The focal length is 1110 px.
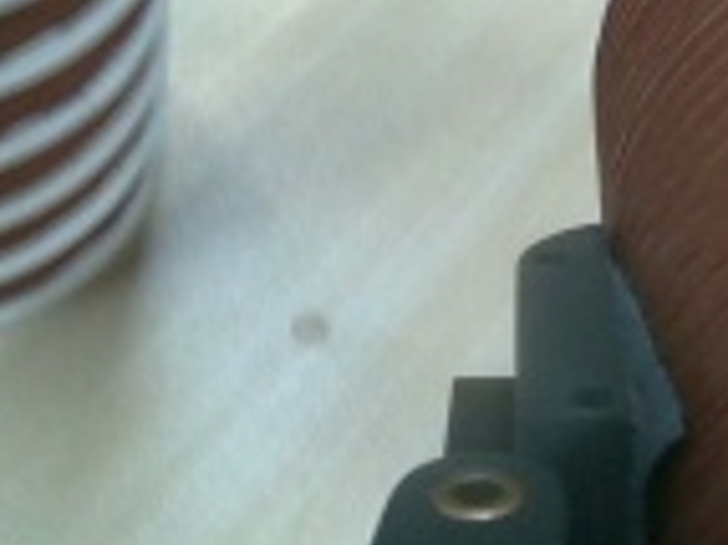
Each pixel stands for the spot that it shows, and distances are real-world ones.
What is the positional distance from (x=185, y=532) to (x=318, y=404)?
3.0cm

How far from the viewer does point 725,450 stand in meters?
0.07

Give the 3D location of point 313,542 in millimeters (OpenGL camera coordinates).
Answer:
(-7, -43, -180)

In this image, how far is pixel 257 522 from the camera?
18.0 cm

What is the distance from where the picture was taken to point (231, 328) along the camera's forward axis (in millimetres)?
196

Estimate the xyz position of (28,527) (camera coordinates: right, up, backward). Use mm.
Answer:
(-49, -38, -175)

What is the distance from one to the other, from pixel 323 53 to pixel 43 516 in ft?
0.34

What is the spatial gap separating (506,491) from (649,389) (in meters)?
0.02

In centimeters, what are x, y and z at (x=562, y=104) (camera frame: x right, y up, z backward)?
(4.3, 3.6, -23.5)

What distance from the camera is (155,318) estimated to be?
0.20m

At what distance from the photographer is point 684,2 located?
0.10 m

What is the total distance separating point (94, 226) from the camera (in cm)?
18.7

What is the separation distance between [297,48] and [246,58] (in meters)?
0.01

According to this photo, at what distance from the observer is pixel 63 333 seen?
19.1 centimetres

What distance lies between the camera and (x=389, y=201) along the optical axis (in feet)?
0.70

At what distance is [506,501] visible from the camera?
2.81 inches
